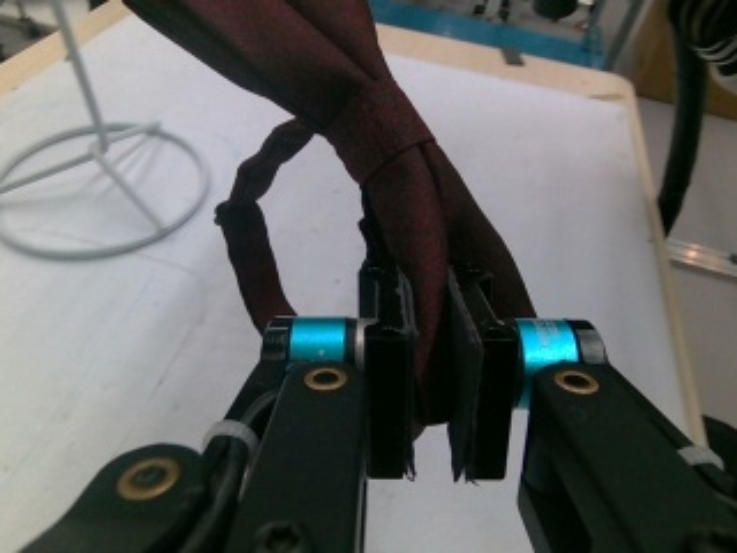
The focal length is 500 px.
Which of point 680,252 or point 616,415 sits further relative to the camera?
point 680,252

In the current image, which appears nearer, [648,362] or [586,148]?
[648,362]

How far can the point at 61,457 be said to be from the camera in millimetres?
219

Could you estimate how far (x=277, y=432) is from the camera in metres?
0.059

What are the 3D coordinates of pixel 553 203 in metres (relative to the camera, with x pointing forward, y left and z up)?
(0.368, -0.137, 0.054)

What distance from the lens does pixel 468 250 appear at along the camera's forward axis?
9.4 cm

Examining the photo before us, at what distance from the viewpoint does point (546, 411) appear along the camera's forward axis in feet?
0.218

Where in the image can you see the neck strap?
(252,252)

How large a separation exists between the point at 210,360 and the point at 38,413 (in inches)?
3.13

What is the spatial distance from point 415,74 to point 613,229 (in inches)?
9.39

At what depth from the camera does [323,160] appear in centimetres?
37.5

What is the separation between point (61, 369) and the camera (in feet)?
0.808

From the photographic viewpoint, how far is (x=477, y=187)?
371 mm

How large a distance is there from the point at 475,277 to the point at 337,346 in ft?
0.098

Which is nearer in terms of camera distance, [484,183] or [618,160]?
[484,183]

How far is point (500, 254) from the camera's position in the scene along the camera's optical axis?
3.79 inches

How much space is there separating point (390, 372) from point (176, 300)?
0.752ft

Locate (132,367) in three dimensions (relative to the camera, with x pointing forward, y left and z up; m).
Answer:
(0.250, 0.118, -0.046)

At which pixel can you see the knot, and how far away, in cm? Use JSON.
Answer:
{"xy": [378, 114], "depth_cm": 8.8}
